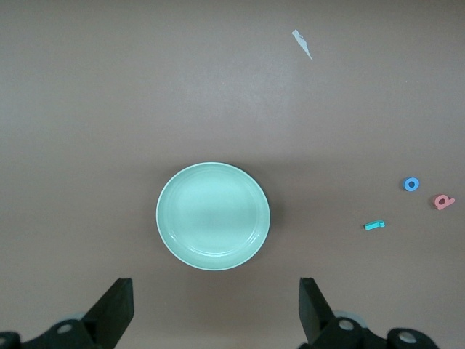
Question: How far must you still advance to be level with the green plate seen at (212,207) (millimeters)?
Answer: 345 millimeters.

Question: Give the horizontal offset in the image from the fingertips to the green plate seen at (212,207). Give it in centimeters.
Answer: 3.0 centimeters to the left.

